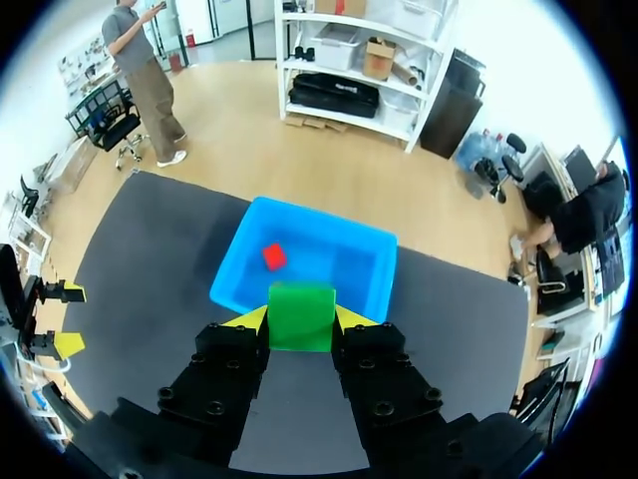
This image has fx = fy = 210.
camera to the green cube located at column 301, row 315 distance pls 9.6 cm
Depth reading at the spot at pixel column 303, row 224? 33.1 cm
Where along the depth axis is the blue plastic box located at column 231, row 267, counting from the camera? 27.8 cm
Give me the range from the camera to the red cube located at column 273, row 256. 31.5 cm
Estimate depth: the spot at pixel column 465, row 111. 108.4 cm
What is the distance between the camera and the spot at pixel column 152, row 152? 150.3 cm
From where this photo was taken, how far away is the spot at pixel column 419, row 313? 31.1 cm
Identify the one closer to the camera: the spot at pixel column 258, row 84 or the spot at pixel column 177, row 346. The spot at pixel column 177, row 346
